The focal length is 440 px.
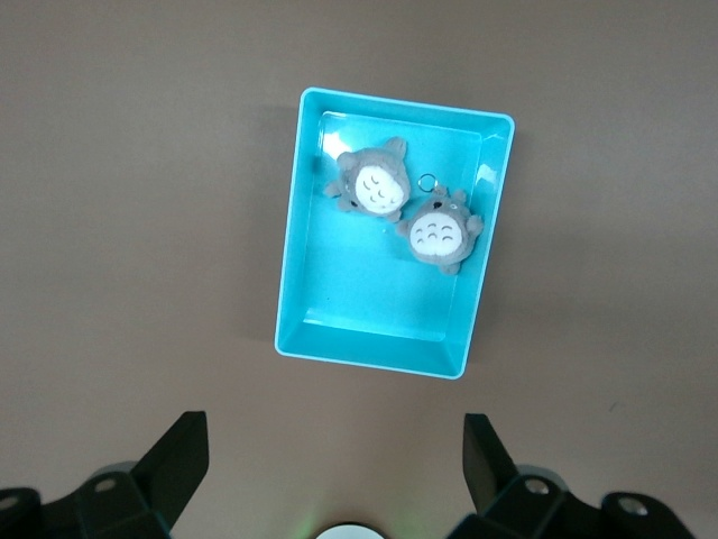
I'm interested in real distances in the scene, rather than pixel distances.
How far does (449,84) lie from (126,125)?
1.458ft

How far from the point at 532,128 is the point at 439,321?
0.973ft

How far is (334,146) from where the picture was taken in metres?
0.59

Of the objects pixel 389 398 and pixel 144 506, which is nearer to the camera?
pixel 144 506

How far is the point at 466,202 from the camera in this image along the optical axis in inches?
23.78

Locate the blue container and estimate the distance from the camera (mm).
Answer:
(370, 352), 590 mm

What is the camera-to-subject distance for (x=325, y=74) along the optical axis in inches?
22.67

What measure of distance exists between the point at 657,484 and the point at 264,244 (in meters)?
0.73

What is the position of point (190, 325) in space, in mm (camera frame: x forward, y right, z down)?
(656, -261, 77)

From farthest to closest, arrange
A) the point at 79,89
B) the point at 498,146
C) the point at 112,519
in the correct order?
1. the point at 79,89
2. the point at 498,146
3. the point at 112,519

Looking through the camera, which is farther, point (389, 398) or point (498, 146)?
point (389, 398)

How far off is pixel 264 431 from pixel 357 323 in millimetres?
237

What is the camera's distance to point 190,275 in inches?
25.20

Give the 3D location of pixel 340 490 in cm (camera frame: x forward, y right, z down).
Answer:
(71.2, -3.6, 35.5)

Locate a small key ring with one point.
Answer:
(427, 182)

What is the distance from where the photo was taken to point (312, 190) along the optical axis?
60.7 cm

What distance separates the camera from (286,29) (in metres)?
0.56

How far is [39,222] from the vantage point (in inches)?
24.74

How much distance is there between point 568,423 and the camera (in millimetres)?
675
